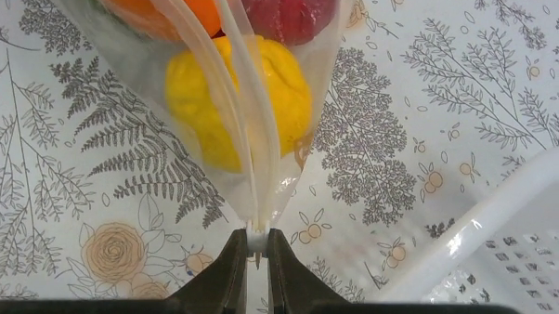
[request] Would turning the camera right swing it away from or toward the lemon @ 188,98?
A: away from
B: toward
[reply] A
[request] A vertical line starts at the photo's centre and slides sideways. To reach a side edge without ever crossing the lemon @ 188,98, which way should it slide, right or left?
A: right
B: left
[reply] A
